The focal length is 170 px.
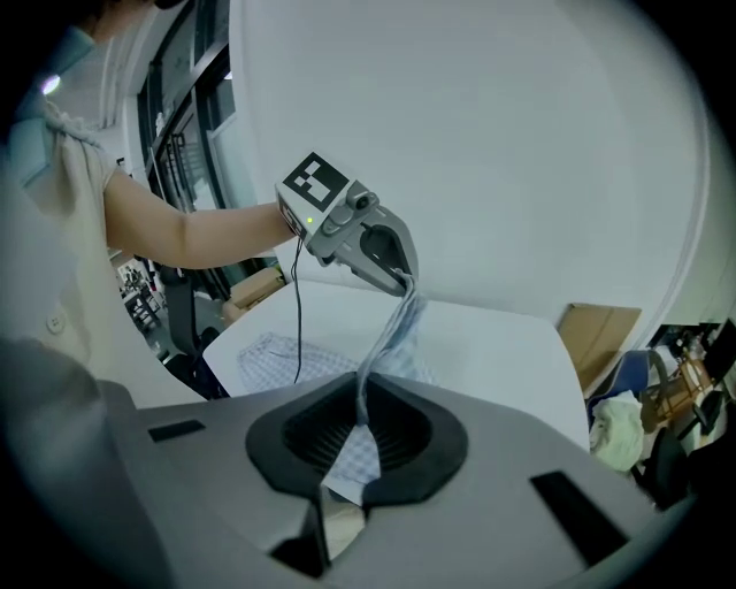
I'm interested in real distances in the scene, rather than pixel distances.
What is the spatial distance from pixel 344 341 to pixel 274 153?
32.97 inches

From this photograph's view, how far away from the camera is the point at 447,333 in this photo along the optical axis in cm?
47.1

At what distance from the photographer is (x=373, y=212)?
0.688 feet

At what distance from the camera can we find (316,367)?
0.430 m

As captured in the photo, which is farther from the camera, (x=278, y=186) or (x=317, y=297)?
(x=317, y=297)

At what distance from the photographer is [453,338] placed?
450 mm

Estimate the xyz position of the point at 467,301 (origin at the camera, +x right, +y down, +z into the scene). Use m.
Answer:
(0.423, 0.048, 0.653)

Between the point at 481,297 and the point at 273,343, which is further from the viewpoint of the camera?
the point at 481,297

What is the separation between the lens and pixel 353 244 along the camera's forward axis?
20.3 cm

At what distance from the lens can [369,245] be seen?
0.222 metres

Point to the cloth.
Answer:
(385, 345)

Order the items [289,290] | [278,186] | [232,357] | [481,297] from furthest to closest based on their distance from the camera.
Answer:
[289,290], [481,297], [232,357], [278,186]

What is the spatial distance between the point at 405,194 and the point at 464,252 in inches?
11.53

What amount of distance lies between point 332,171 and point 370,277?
12.6 centimetres

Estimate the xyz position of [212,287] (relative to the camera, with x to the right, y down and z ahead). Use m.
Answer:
(-2.569, -0.054, 2.376)

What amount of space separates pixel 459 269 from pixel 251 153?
1.060m

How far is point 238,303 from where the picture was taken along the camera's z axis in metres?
0.777

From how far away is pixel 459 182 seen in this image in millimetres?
468
